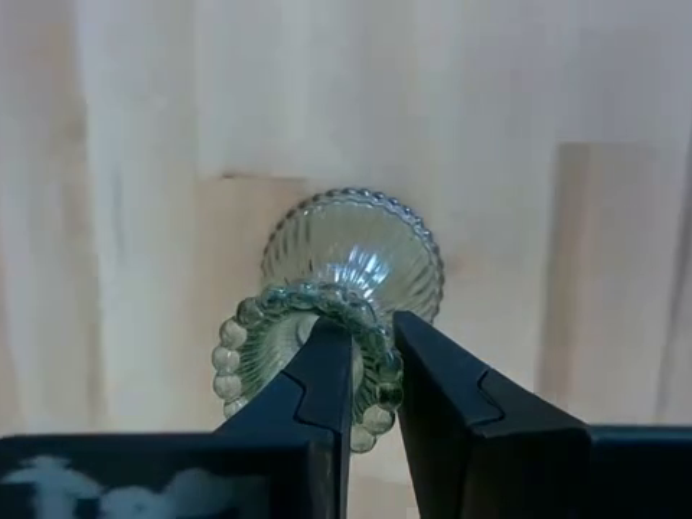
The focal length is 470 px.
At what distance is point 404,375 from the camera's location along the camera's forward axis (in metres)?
0.091

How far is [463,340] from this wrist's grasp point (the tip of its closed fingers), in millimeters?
58

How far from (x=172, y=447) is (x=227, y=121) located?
12.7cm

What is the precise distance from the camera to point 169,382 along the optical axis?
17.0 cm

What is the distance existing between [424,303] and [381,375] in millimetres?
57

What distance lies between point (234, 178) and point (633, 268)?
130mm

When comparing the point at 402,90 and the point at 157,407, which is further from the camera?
the point at 157,407

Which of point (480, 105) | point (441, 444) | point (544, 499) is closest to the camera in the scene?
point (544, 499)

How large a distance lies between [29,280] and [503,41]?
17.5cm

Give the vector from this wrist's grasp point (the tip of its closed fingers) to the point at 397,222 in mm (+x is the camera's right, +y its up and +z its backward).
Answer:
(7, 29, -33)

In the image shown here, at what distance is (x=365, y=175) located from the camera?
146mm

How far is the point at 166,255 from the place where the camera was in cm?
15.7

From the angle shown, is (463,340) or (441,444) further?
(463,340)

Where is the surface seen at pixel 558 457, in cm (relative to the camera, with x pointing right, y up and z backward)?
(1.9, -1.8, -4.3)

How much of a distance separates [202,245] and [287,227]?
33mm

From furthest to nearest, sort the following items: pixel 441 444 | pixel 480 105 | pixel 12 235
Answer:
pixel 12 235 > pixel 480 105 > pixel 441 444

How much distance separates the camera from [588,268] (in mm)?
149

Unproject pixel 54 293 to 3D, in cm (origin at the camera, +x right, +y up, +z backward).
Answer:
(-10.4, -1.2, -16.3)

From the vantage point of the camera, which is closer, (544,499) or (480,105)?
(544,499)

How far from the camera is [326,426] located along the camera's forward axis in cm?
6.0

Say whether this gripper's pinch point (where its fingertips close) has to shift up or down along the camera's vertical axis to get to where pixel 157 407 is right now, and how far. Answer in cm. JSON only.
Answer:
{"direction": "down", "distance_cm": 3.7}

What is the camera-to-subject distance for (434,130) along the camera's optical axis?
141mm

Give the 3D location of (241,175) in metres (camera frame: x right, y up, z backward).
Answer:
(-0.033, 0.027, -0.149)

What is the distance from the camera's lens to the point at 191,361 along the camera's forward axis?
0.547 feet

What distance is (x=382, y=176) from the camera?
0.145 metres

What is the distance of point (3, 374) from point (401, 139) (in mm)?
170

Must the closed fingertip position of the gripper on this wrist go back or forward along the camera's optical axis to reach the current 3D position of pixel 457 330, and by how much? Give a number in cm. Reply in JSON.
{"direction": "forward", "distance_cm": 4.8}
